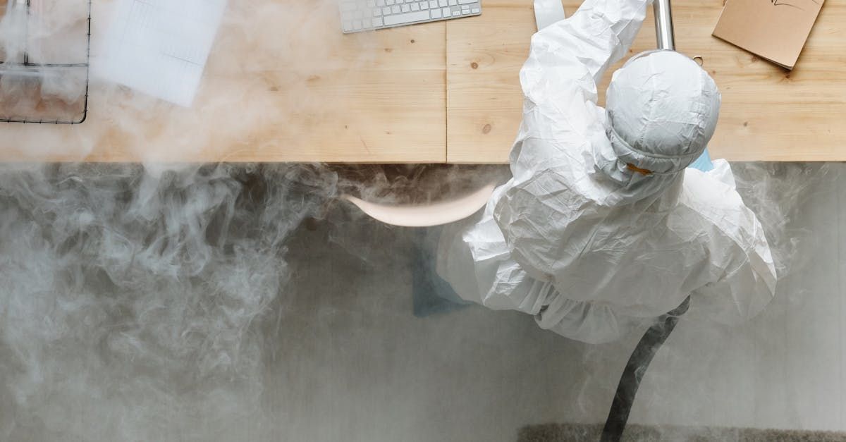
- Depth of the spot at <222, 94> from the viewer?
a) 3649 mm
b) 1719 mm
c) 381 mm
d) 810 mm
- b
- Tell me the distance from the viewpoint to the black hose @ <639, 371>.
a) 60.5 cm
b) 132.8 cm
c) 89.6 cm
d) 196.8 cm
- d
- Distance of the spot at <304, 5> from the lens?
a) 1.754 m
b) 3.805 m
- a
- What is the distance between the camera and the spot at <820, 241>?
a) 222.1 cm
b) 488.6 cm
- a
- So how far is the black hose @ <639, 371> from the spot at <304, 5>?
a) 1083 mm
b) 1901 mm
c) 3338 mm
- a
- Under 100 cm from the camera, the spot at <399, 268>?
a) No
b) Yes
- a
